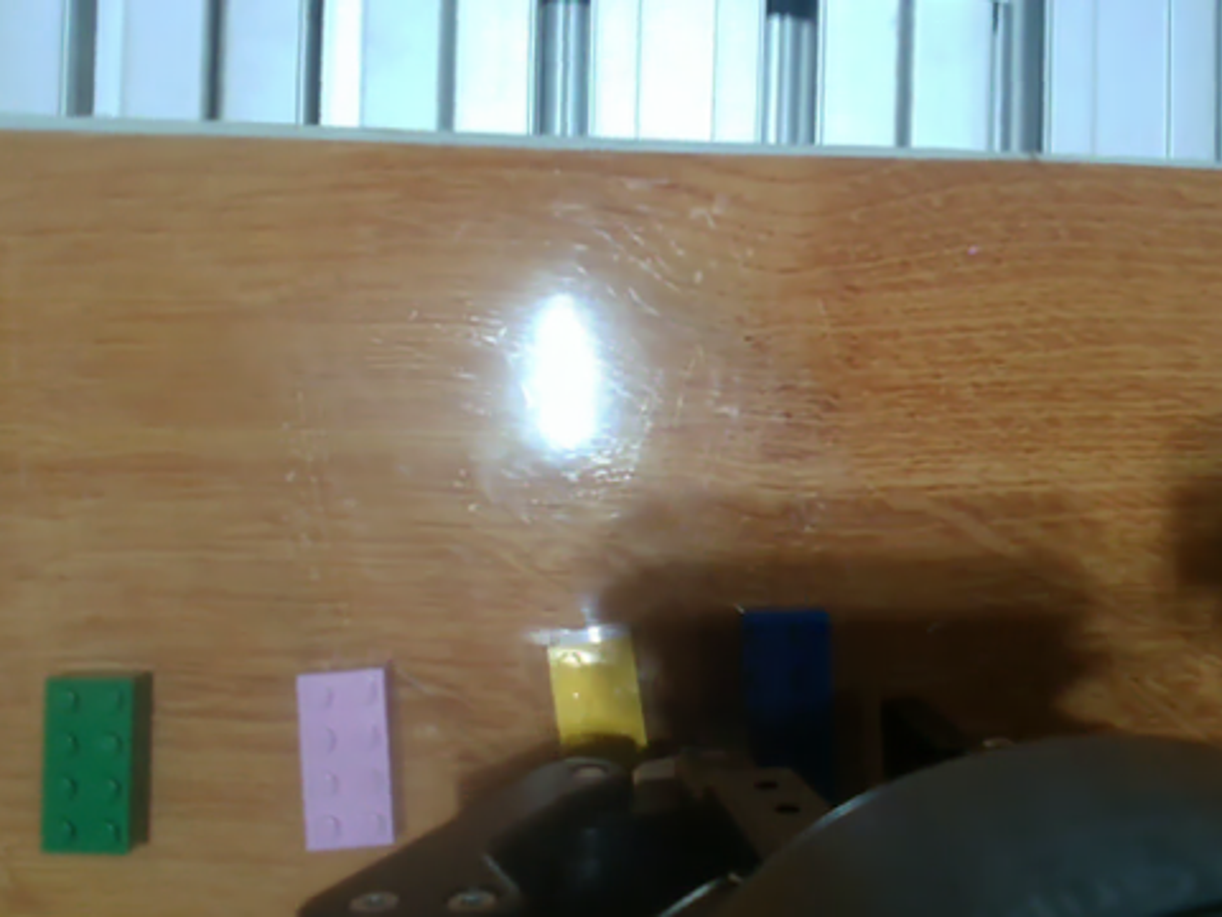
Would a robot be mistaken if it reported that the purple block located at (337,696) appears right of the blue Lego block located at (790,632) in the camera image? Yes.
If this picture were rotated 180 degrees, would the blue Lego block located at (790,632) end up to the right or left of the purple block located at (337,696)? Left.
